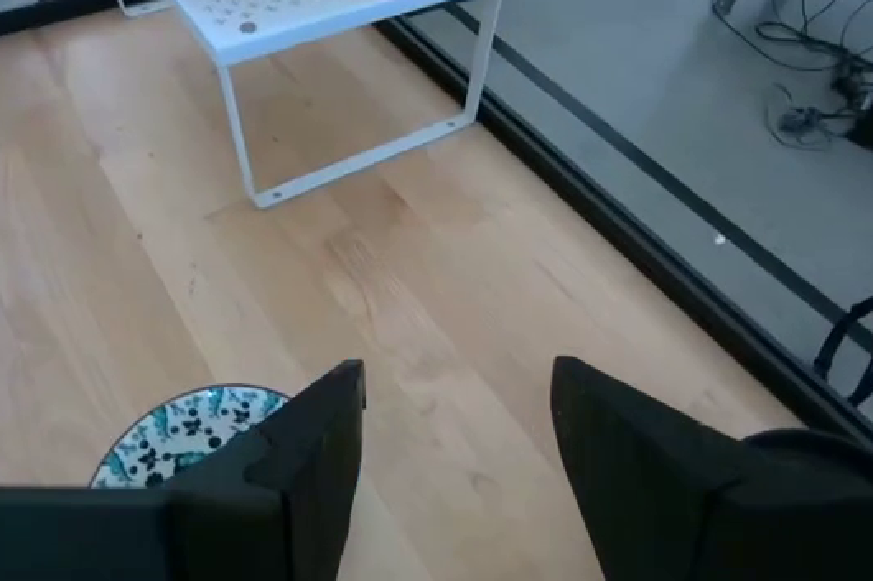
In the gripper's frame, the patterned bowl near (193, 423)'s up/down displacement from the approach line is 10.7 centimetres down.
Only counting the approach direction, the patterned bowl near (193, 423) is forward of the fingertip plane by 13.8 centimetres.
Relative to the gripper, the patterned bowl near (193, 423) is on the left.
